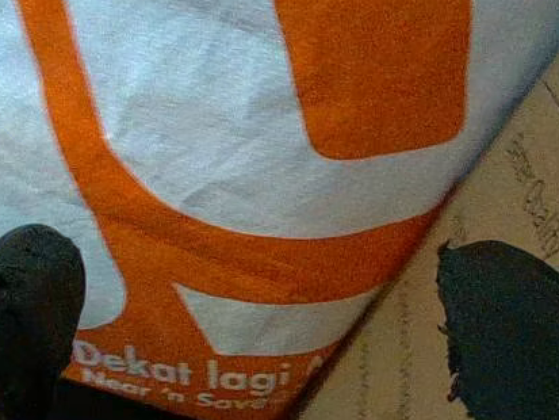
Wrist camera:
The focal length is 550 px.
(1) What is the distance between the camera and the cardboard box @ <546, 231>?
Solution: 5.5in
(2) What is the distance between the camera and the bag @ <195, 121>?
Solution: 6.3in
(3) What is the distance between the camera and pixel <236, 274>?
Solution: 7.7in
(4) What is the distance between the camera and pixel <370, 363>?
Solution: 7.9in
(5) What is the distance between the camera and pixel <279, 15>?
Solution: 5.6in
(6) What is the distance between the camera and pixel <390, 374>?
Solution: 7.3in
